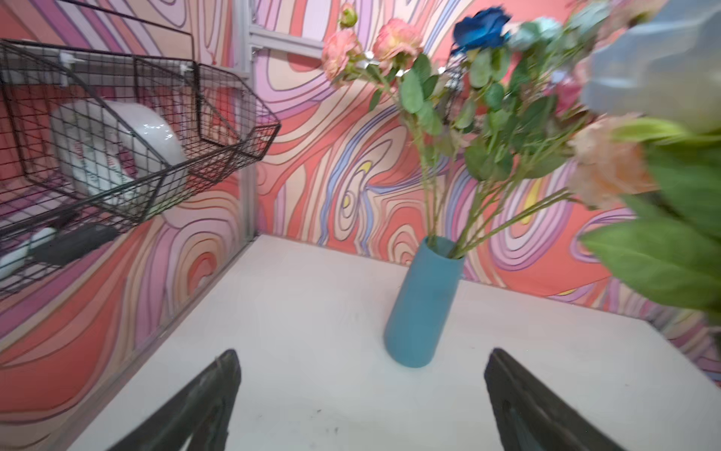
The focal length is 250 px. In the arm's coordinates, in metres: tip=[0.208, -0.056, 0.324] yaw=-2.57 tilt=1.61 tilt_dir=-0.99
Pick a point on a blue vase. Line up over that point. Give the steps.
Blue vase: at (425, 304)
Going straight down, the gripper lands: below the image
Offset right in the image ~ 0.143 m
Offset up in the image ~ 0.241 m
Image right, in the arm's axes = (cos(yaw), sin(yaw)) = (cos(-2.57), sin(-2.57)) = (-0.841, -0.541)
Image up, in the arm's axes = (-sin(yaw), cos(yaw)) = (0.541, -0.841)
Move = offset right * image right + offset up * image up = 0.143 * (-0.841, -0.541) + 0.241 * (0.541, -0.841) = (0.010, -0.280) m
Goal = tip + move = (0.208, -0.056) + (0.010, -0.280) = (0.218, -0.336) m
Length of the move = sqrt(0.010**2 + (-0.280)**2) = 0.280 m
Lined up before moving (within 0.02 m)? 0.280 >= 0.02, so no
